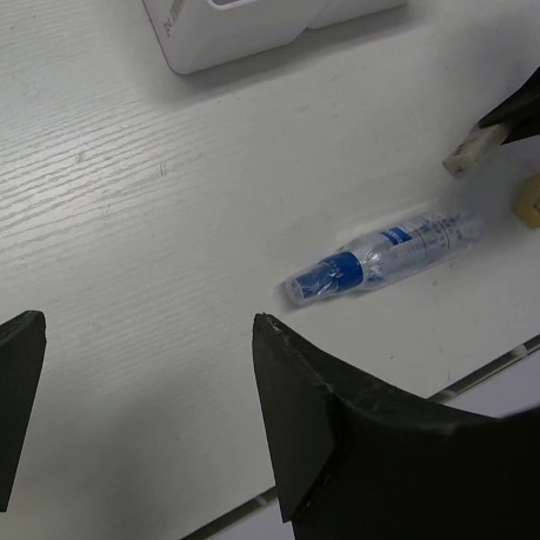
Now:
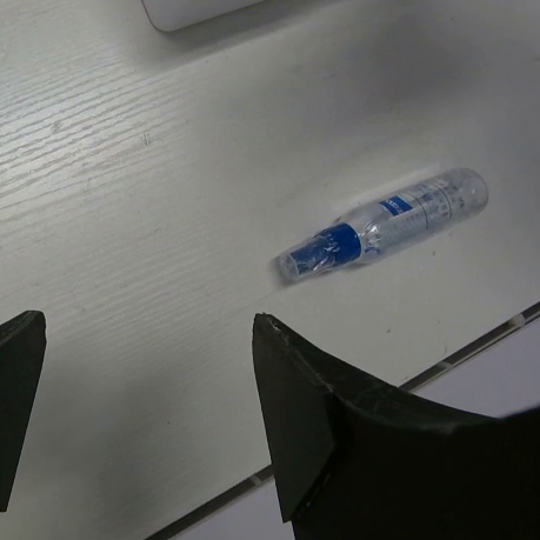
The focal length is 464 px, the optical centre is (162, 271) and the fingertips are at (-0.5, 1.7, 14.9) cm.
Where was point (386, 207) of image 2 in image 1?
[387, 237]
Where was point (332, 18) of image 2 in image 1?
[335, 64]
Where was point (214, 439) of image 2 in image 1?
[222, 456]
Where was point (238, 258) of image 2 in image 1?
[246, 281]
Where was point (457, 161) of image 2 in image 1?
[455, 198]
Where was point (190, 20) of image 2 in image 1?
[204, 64]
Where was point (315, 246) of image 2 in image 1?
[319, 272]
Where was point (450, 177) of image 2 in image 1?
[447, 210]
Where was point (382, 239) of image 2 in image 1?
[384, 267]
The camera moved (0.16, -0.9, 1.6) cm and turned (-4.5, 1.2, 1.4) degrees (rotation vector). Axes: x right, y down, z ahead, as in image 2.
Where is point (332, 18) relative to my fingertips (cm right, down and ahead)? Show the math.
In image 1: (335, 64)
Lens distortion: small
With the camera's turn undone = (335, 64) rotated by (4.5, -1.2, -1.4) degrees = (325, 16)
Shift in x = 325 - 332 = -7 px, too small to triangulate
Depth by eye ≈ 27.8 cm
Right of the camera ≈ 10.3 cm
Down from the camera ≈ -15.4 cm
Offset = (right, down, depth) - fingertips = (10.3, -15.4, 27.8) - (-0.5, 1.7, 14.9) = (10.8, -17.1, 12.9) cm
Is that point where the fingertips would close? no
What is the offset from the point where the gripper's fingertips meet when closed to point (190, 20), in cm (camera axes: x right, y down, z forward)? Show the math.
In image 1: (204, 64)
Lens distortion: small
With the camera's turn undone = (204, 64) rotated by (4.5, -1.2, -1.4) degrees = (190, 18)
Shift in y = 18 - 20 = -2 px, too small to triangulate
Depth by eye ≈ 24.8 cm
Right of the camera ≈ 1.5 cm
Down from the camera ≈ -13.6 cm
Offset = (right, down, depth) - fingertips = (1.5, -13.6, 24.8) - (-0.5, 1.7, 14.9) = (2.0, -15.3, 9.9) cm
Is that point where the fingertips would close? no
